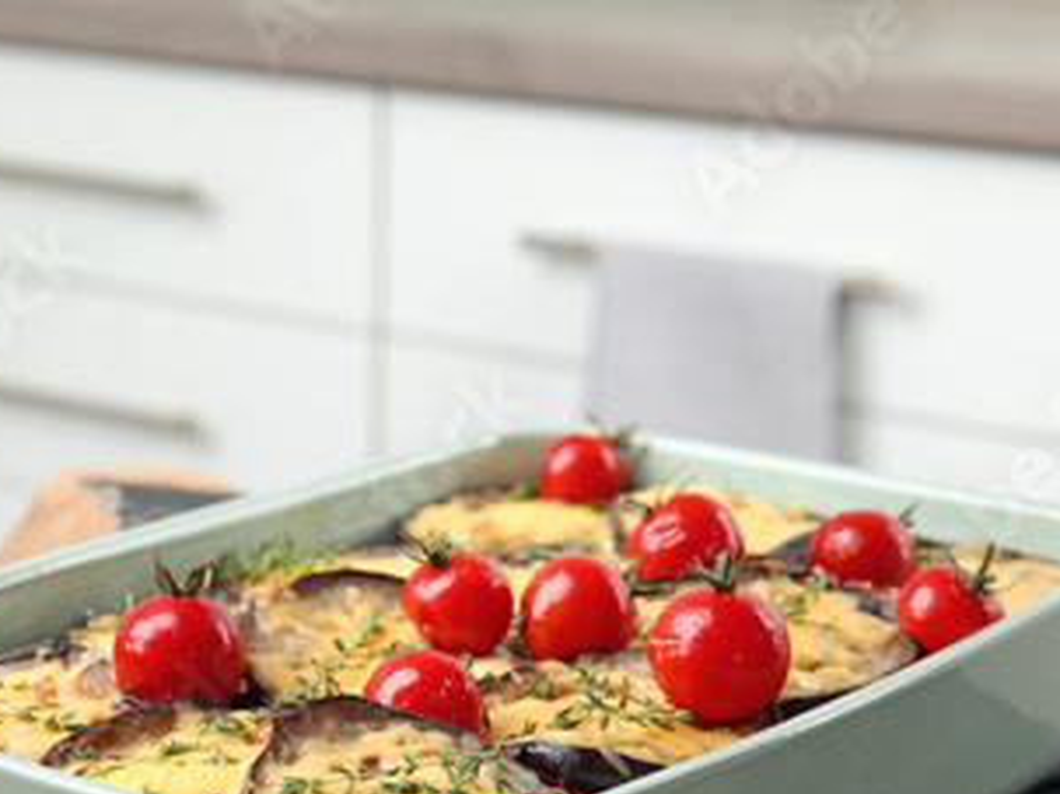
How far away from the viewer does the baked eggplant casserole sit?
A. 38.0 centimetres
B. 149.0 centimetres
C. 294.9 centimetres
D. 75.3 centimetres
D. 75.3 centimetres
